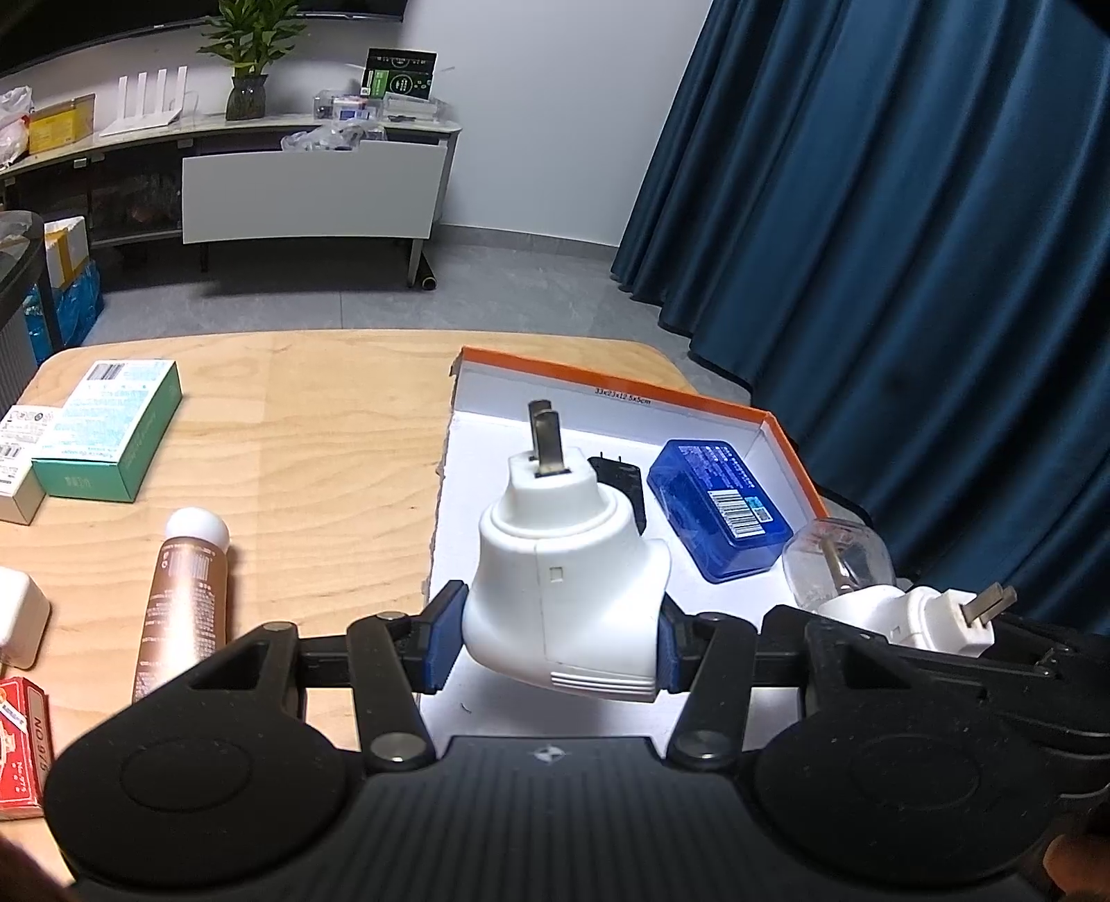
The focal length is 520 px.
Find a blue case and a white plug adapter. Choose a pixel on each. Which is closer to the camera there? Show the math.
Blue case: at (726, 521), depth ≈ 27.9 cm
White plug adapter: at (564, 599), depth ≈ 12.0 cm
Compare the depths: 12.0 < 27.9
Answer: white plug adapter
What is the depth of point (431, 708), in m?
0.20
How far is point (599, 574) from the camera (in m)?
0.12
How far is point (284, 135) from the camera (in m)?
0.87
